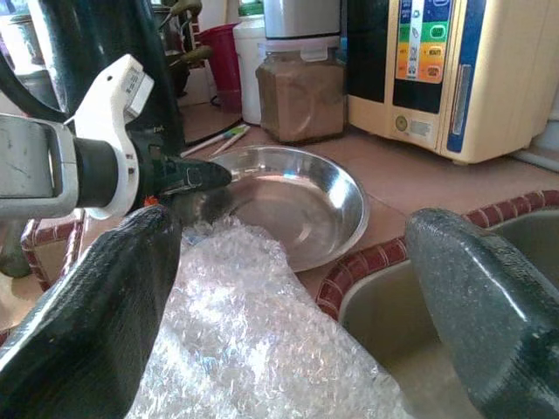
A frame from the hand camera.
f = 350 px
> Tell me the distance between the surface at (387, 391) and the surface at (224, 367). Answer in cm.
About 7.8 cm.
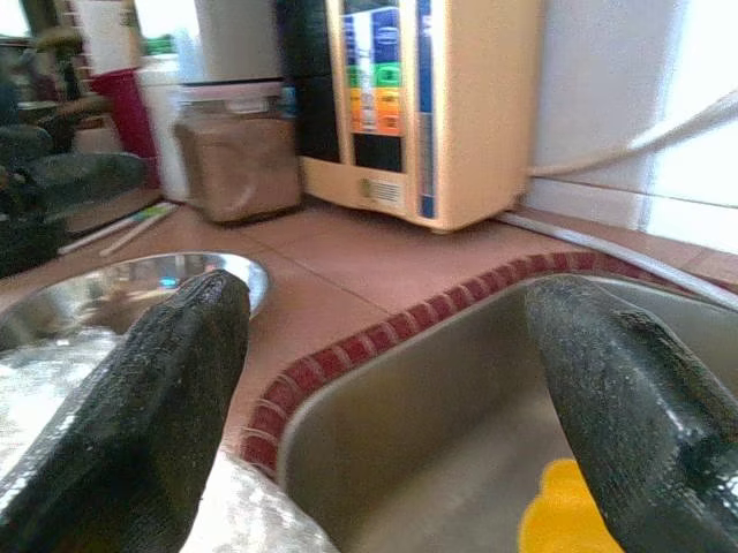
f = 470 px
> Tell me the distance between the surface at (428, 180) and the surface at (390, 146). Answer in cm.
About 4.9 cm.
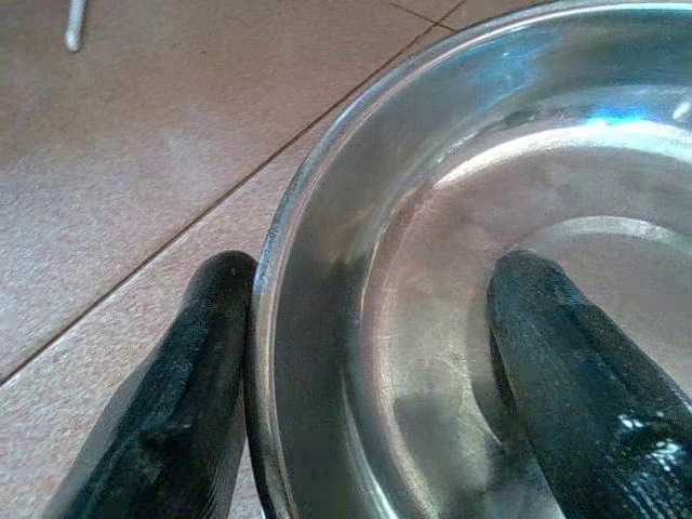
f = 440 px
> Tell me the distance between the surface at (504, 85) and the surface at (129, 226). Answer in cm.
About 11.9 cm.
